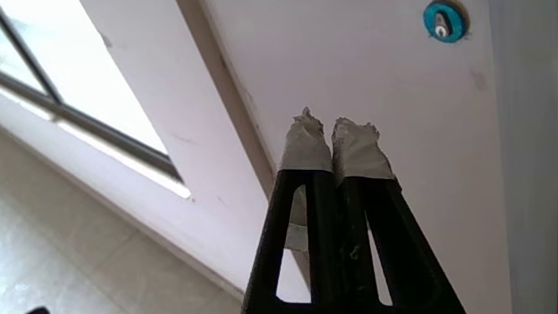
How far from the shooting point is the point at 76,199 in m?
2.527

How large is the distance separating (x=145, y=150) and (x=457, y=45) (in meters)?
1.222

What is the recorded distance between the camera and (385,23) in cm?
59.7

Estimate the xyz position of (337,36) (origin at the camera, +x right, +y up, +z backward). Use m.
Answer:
(0.071, 0.147, -0.663)

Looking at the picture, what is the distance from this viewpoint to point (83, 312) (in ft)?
6.748

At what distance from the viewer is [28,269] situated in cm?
228.9

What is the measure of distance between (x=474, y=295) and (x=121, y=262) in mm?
1659

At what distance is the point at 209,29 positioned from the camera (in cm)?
85.2

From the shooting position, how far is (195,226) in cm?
158.2

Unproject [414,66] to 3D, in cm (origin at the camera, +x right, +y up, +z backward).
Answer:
(15.3, 10.3, -61.4)

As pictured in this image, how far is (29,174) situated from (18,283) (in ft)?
2.318

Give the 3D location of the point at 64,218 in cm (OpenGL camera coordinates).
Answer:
(-97.3, -27.8, -246.3)

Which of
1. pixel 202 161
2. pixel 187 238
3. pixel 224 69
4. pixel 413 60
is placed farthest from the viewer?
pixel 187 238

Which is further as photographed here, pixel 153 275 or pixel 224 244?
pixel 153 275

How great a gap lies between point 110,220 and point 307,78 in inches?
71.49

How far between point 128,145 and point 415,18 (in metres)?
1.300

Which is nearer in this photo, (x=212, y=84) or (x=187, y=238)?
(x=212, y=84)

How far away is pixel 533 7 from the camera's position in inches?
9.89

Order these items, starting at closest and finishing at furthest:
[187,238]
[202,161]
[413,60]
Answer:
1. [413,60]
2. [202,161]
3. [187,238]

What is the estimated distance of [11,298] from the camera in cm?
220.0

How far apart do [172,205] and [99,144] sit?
41.0 cm

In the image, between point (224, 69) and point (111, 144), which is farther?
point (111, 144)

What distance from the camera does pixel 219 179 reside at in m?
1.192
